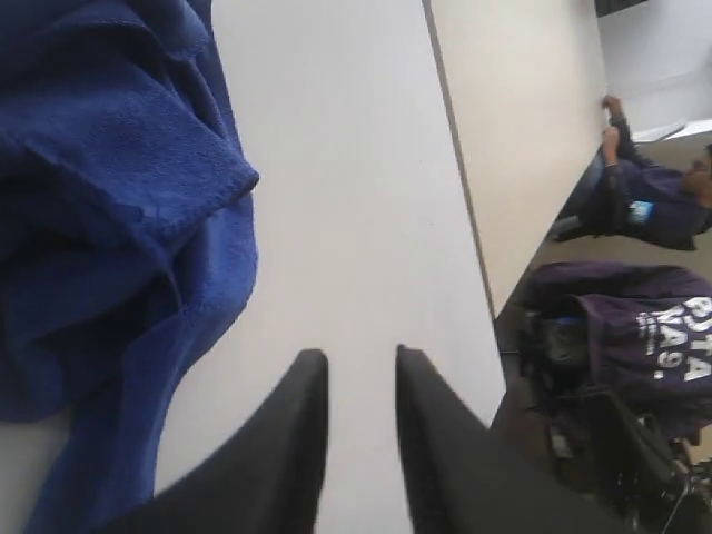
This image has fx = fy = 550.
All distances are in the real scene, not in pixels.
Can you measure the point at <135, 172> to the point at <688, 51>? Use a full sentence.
The direct distance between the point at <135, 172> and the point at <688, 51> works out to 431.7 centimeters.
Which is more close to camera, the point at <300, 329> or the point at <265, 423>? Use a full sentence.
Comparing how far the point at <300, 329> and the point at <265, 423> are from the camera, the nearer is the point at <265, 423>.
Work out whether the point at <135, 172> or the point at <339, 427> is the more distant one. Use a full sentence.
In terms of distance to the camera, between the point at <135, 172> and the point at <339, 427> the larger belongs to the point at <339, 427>.
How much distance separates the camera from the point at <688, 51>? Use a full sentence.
The point at <688, 51> lies at roughly 365.3 centimeters from the camera.
